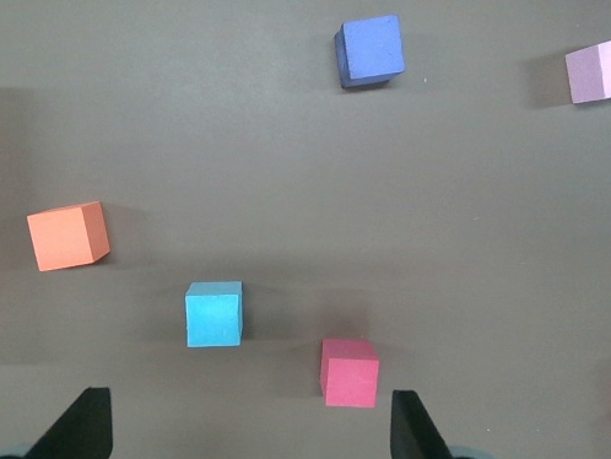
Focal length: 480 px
Asked to hand over the right-hand one of the two as seen in the picture, which would you give, the resting blue cube at [368, 44] or the sky-blue block at [212, 302]? the resting blue cube
Between the claim that the sky-blue block at [212, 302] is further left than the resting blue cube at [368, 44] and the claim that the resting blue cube at [368, 44] is further left than the sky-blue block at [212, 302], which is mistaken, the second claim or the first claim? the second claim
